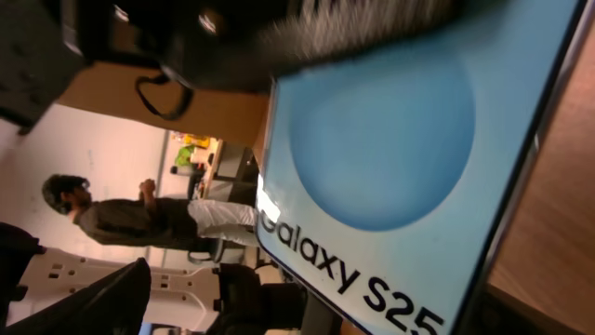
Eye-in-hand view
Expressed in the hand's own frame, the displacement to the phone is 25 millimetres right, 52 millimetres up and 8 millimetres back.
